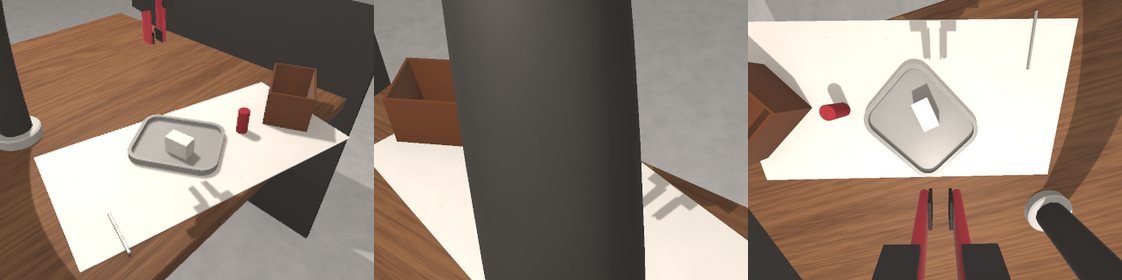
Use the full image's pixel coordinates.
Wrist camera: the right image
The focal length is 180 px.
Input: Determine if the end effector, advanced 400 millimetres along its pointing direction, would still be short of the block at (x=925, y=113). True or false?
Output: false
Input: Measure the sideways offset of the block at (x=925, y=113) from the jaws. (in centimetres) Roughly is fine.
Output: Roughly 2 centimetres to the left for the block at (x=925, y=113).
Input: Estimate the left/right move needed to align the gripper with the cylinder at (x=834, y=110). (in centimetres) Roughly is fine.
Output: Should be 15 centimetres to the left.
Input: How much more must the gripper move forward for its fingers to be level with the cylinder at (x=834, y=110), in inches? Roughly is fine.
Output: Around 6 inches to go.
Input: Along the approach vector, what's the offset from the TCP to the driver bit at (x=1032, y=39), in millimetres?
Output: 207 millimetres from the fingertips.
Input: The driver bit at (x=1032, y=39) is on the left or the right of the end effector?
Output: Pretty sure it's right.
